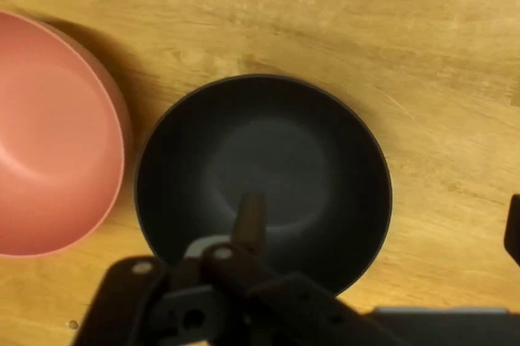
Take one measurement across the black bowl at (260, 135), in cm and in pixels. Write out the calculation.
Real size: about 17.3 cm
Opposite edges: (141, 157), (391, 198)
Size in pixels = sqrt((391 - 141)^2 + (198 - 157)^2) = 253 px
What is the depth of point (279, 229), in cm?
36.9
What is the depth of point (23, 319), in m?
0.417
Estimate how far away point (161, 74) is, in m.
0.344
